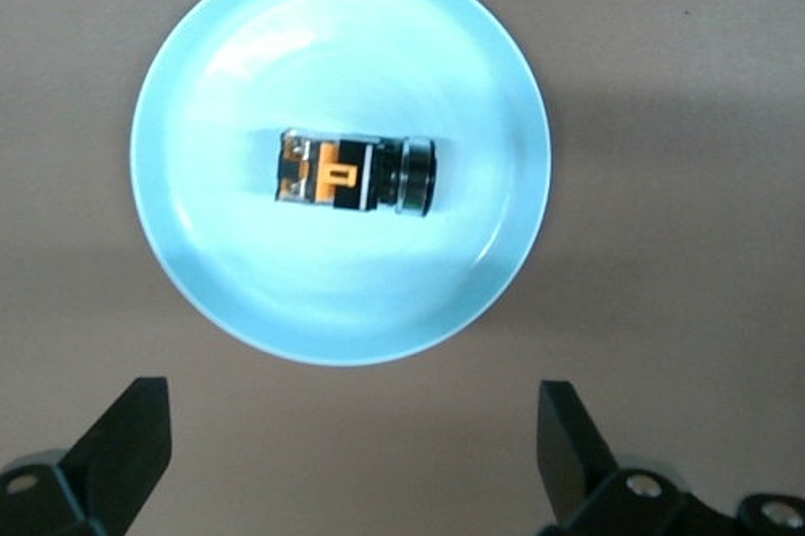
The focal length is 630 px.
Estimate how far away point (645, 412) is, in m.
0.319
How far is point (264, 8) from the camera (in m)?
0.273
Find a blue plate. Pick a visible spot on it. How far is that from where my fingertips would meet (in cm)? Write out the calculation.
Where the fingertips would meet: pixel (353, 414), depth ~ 16.4 cm
Blue plate: pixel (325, 41), depth ~ 27.9 cm
Forward = object depth - fingertip depth = 27.9 - 16.4 = 11.5 cm
Right of the fingertips ~ -2.0 cm
Down from the fingertips ~ -12.3 cm
Distance = sqrt(forward**2 + right**2 + down**2) = sqrt(11.5**2 + (-2.0)**2 + (-12.3)**2) = 17.0 cm
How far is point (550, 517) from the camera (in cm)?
32.9
